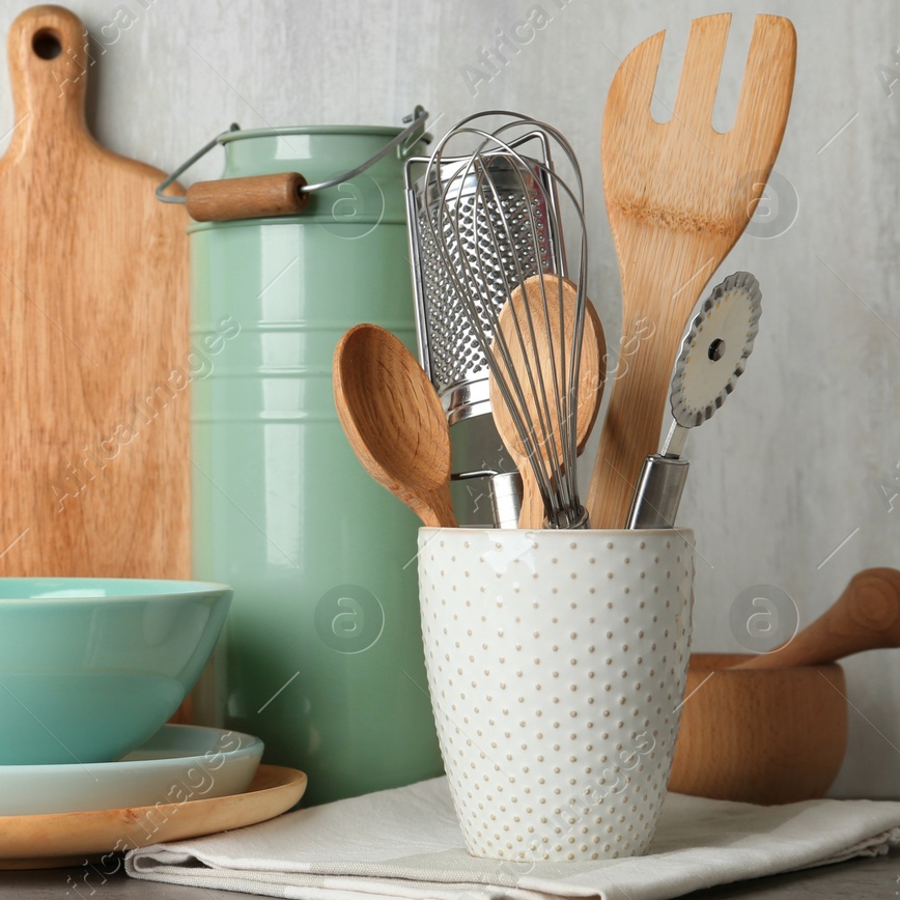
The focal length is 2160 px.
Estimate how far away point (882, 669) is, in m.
1.10
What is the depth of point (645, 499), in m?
0.87
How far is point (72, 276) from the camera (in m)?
1.08
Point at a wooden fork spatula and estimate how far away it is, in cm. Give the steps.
Pixel: (677, 218)
Edges: (597, 526), (727, 13)
Apparent size = sqrt((727 - 597)^2 + (526 - 13)^2) = 529 px
Real size ≈ 22.0 cm
Depth = focal length * real size / apparent size = 2160 * 22.0 / 529 = 89.8 cm
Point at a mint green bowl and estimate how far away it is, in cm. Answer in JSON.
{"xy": [8, 661], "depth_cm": 87.5}
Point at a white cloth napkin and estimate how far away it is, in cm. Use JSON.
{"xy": [451, 884], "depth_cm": 83.0}
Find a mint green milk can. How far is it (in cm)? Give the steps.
Pixel: (308, 475)
Edges: (283, 132), (329, 798)
Apparent size = sqrt((329 - 283)^2 + (798 - 132)^2) = 668 px
Real size ≈ 30.7 cm
Depth = focal length * real size / apparent size = 2160 * 30.7 / 668 = 99.3 cm
